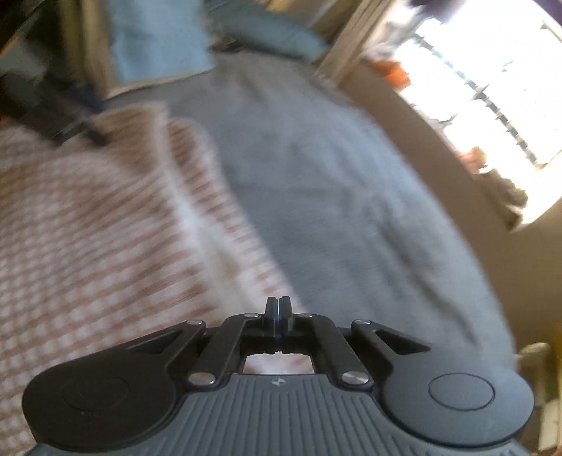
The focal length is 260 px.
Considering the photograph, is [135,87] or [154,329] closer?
[154,329]

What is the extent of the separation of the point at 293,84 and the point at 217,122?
256 millimetres

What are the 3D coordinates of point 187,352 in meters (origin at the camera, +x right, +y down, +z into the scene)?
(-0.028, 0.034, 0.072)

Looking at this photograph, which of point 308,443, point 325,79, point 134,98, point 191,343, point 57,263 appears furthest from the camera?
point 325,79

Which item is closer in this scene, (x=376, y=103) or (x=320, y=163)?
(x=320, y=163)

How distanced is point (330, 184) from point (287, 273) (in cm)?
15.0

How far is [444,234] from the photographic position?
0.395 m

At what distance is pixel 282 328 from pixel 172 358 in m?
0.047

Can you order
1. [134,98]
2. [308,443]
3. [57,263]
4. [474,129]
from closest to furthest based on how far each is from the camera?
[308,443] → [57,263] → [134,98] → [474,129]

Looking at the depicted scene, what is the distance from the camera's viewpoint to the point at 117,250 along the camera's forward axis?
0.146 m

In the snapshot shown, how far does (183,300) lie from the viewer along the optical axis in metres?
0.144

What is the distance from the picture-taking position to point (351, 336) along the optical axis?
8.8cm

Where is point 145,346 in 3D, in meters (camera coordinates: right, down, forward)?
(-0.042, 0.033, 0.070)

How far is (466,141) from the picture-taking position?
1.087m

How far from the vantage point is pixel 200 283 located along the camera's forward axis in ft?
0.495

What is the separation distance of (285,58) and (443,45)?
181.6cm

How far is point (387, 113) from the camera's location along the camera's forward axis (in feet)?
4.128

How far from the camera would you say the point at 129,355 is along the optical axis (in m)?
0.060

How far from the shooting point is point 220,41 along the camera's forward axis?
492 mm

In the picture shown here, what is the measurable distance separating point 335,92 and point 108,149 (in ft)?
1.732

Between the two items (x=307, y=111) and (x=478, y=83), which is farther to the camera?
(x=478, y=83)

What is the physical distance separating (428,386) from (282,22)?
3.206 ft

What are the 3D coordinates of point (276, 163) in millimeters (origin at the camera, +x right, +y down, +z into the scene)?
(-4, -95, 309)
